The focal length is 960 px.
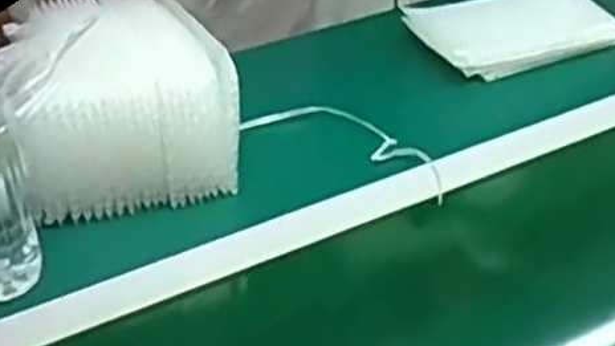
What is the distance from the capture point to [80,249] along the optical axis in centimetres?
84.5

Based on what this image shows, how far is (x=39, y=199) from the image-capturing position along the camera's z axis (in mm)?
823

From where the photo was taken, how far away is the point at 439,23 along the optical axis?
1.088m

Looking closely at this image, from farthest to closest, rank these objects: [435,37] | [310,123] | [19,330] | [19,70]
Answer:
[435,37] > [310,123] > [19,70] > [19,330]

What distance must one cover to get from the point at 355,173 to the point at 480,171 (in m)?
0.120

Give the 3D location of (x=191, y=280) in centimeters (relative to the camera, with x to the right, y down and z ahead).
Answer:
(-9.8, 9.1, 81.3)

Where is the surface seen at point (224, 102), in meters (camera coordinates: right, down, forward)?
(-0.072, -0.061, 0.835)

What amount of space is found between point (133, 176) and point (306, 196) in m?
0.166

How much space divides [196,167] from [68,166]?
0.375 ft

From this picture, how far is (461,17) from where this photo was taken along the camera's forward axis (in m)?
1.100

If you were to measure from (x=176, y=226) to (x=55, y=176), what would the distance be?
0.122m

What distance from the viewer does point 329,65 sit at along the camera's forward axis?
118.5cm

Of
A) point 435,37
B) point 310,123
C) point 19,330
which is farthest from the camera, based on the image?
point 435,37

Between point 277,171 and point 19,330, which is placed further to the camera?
point 277,171

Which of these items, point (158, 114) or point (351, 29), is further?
point (351, 29)

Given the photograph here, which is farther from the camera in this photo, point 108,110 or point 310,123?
point 310,123

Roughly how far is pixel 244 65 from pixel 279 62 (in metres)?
0.056

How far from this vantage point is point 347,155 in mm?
940

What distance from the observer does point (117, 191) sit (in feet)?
2.775

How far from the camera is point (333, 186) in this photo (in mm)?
916

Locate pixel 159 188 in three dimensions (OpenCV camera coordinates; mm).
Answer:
(-132, 14, 860)

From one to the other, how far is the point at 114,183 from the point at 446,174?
310 millimetres

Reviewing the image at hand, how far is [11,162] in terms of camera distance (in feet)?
2.372
